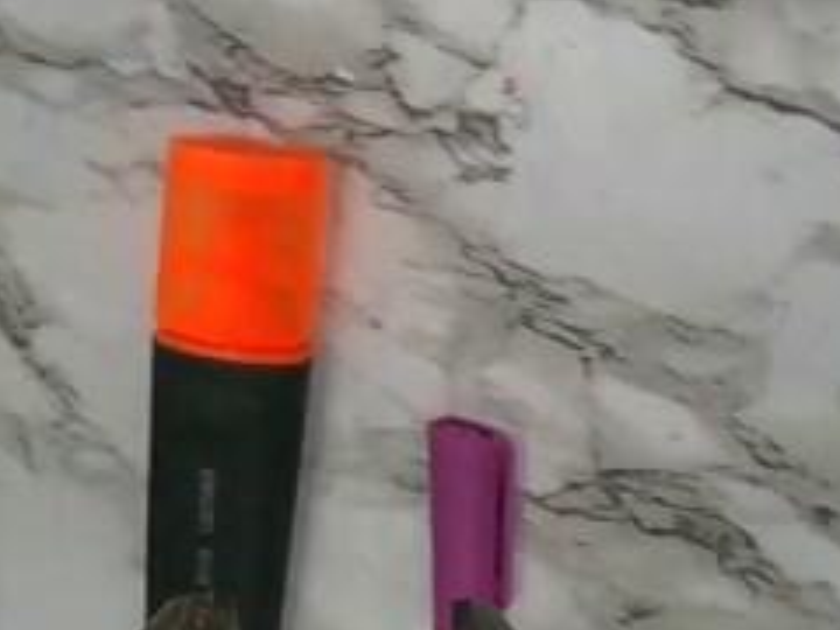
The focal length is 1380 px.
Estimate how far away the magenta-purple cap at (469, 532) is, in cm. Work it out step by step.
Actual size ≈ 1.5 cm
Opposite edges: (430, 534), (514, 531)
Apparent size = √((514 - 430)² + (534 - 531)²) = 84 px
Depth = focal length × actual size / apparent size = 1380 × 1.5 / 84 = 24.6 cm
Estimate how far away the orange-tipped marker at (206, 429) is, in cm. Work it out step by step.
Actual size ≈ 2.5 cm
Opposite edges: (152, 426), (299, 435)
Apparent size = √((299 - 152)² + (435 - 426)²) = 147 px
Depth = focal length × actual size / apparent size = 1380 × 2.5 / 147 = 23.5 cm
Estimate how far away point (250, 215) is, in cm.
21.8
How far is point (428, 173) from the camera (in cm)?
22.6
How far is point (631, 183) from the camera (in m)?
0.219
